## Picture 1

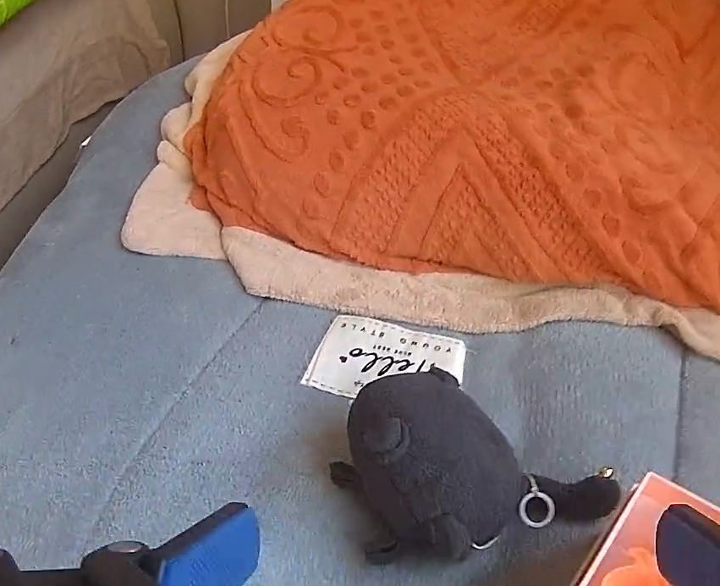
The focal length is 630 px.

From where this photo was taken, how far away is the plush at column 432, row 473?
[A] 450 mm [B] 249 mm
[B] 249 mm
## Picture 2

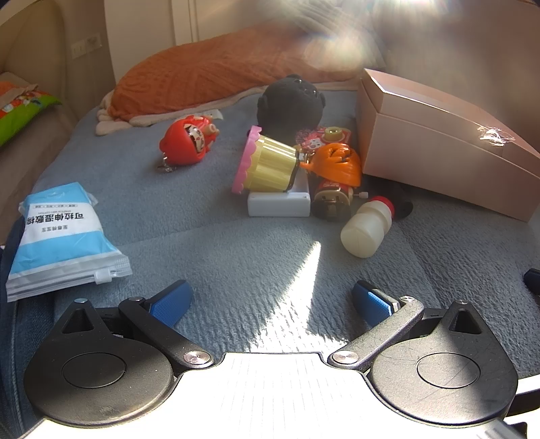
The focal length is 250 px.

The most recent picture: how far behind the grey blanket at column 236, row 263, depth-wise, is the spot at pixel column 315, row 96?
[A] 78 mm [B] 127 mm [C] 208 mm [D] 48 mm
[A] 78 mm
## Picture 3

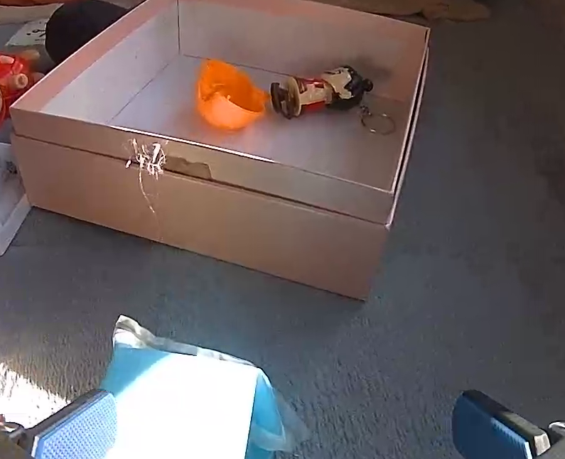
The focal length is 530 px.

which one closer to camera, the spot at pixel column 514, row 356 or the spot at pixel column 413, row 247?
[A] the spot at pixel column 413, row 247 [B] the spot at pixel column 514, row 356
[B] the spot at pixel column 514, row 356
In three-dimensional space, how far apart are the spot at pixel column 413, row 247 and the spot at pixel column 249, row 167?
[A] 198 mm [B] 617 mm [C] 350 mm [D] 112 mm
[D] 112 mm
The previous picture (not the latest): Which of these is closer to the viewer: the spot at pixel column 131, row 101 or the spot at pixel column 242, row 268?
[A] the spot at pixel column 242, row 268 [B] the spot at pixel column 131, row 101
[A] the spot at pixel column 242, row 268
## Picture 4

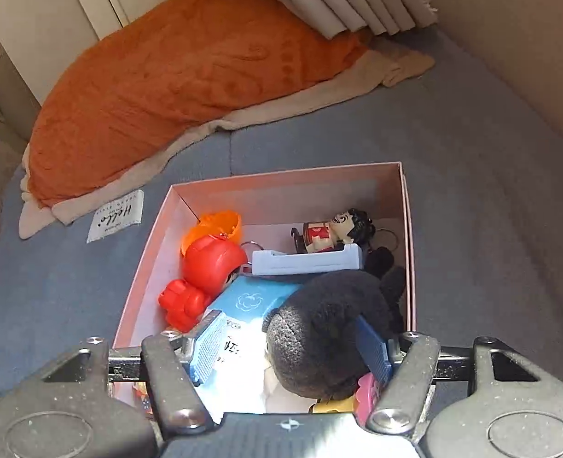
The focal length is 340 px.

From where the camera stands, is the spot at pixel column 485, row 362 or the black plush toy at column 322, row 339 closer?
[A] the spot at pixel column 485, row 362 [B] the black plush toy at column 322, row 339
[A] the spot at pixel column 485, row 362
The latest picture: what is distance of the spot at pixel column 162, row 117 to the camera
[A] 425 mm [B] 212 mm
[A] 425 mm
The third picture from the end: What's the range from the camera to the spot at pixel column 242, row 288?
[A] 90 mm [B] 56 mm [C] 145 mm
[C] 145 mm
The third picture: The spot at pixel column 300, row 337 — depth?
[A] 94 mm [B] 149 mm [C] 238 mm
[C] 238 mm
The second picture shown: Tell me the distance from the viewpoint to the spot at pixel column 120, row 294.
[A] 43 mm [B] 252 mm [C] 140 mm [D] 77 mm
[C] 140 mm
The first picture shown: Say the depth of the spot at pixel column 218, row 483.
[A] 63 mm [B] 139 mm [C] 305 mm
[C] 305 mm
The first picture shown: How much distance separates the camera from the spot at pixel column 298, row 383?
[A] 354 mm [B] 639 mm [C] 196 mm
[A] 354 mm
